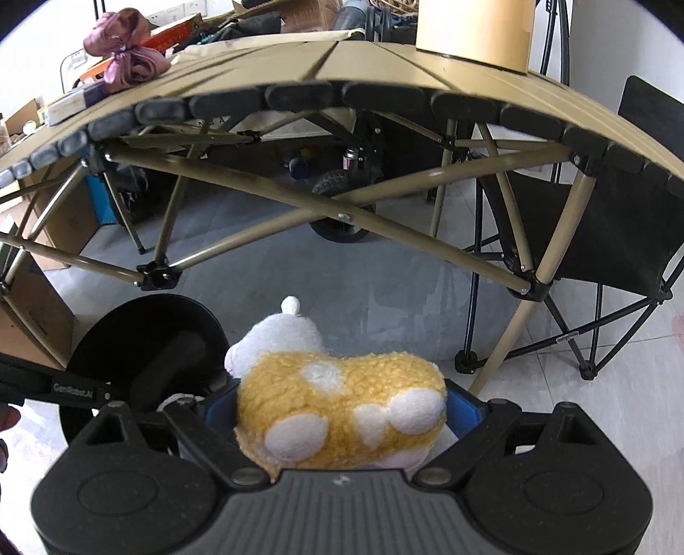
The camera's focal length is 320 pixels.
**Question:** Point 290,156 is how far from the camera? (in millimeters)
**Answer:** Its depth is about 1061 millimetres.

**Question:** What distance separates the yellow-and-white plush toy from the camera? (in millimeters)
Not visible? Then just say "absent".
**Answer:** It's roughly 102 millimetres from the lens.

